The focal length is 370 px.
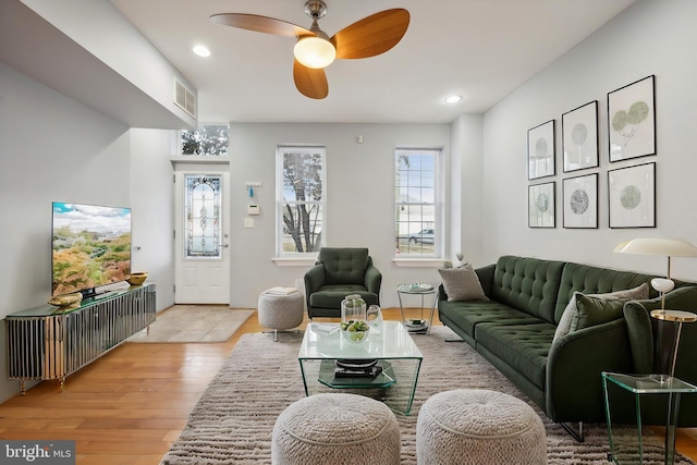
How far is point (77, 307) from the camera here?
112 inches

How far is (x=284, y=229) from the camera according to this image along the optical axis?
5.45m

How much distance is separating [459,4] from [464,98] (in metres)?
1.95

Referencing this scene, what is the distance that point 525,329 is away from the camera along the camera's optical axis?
2.73m

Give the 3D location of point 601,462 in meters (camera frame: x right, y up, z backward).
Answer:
(1.26, -1.14, -1.83)

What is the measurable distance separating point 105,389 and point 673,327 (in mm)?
3549

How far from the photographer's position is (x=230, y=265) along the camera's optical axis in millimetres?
5301

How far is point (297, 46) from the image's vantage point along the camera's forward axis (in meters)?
2.25

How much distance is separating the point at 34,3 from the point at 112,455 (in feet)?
7.73

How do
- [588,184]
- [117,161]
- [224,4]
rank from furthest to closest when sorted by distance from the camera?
[117,161], [588,184], [224,4]

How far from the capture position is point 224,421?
2.22 m

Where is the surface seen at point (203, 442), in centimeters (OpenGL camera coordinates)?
(-79, -114, -200)

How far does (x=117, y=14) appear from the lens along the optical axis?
2.55 m

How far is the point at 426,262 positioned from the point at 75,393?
4141 millimetres

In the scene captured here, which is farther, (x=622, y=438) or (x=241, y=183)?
(x=241, y=183)

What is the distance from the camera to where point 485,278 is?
13.0 feet

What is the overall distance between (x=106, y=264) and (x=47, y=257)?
0.56m

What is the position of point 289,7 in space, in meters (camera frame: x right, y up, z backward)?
(-0.41, 1.55, -2.54)

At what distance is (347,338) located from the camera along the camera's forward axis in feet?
8.43

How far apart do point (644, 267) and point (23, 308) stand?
4.43 meters

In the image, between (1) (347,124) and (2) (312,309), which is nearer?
(2) (312,309)

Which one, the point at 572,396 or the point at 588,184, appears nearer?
the point at 572,396

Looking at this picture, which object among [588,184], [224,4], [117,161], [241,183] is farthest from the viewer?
[241,183]
